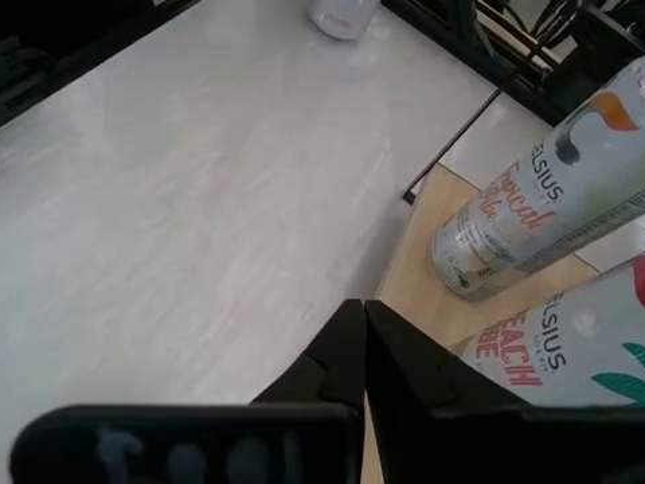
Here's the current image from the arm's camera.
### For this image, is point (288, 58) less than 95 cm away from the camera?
Yes

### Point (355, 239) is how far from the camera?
About 33.1 cm.

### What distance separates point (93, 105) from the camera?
Roughly 30.0 cm from the viewpoint.

